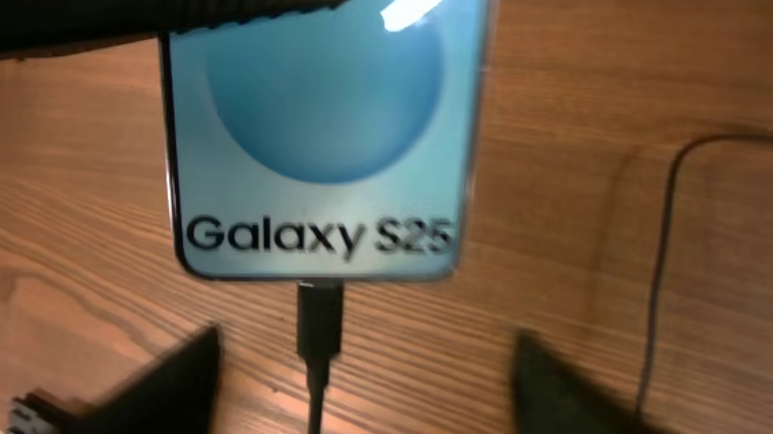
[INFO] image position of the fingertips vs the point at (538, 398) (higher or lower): higher
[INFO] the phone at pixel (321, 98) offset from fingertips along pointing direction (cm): 2.2
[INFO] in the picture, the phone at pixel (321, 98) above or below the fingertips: above
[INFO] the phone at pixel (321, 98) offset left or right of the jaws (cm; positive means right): -1.0
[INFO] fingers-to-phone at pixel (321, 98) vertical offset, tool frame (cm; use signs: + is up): +4.9
